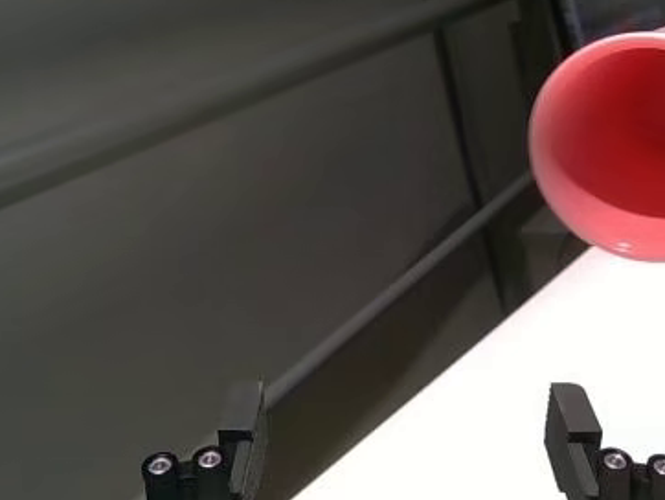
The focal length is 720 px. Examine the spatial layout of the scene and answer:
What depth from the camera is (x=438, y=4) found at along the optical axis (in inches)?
42.98

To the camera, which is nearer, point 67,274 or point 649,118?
point 649,118

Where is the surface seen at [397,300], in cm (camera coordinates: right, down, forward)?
(9.4, 7.1, 102.9)

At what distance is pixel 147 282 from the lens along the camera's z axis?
936 millimetres

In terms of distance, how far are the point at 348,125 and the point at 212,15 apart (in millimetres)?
317

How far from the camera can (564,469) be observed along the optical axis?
0.150m

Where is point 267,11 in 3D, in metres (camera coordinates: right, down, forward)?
(-0.099, -0.363, 1.083)

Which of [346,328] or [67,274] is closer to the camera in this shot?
[67,274]

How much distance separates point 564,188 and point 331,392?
3.403 feet

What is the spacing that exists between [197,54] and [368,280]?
502 millimetres

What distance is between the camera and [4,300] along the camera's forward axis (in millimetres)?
800

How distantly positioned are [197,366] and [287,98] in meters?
0.425

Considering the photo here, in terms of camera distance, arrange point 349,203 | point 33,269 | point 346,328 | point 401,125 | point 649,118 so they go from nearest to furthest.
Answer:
1. point 649,118
2. point 33,269
3. point 346,328
4. point 349,203
5. point 401,125

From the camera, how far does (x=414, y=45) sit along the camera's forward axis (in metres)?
1.360

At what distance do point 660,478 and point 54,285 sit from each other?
80.3cm

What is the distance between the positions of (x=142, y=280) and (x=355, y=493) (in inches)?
21.33

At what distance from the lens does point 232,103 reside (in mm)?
756

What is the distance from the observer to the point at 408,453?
1.609 feet

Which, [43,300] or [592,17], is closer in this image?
[43,300]

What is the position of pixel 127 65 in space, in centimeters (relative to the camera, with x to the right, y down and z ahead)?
(-25.8, -23.4, 91.0)

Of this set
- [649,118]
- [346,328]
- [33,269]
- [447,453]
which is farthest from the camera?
[346,328]

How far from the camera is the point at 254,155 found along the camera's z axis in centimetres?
106.5

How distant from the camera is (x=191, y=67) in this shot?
0.985 meters
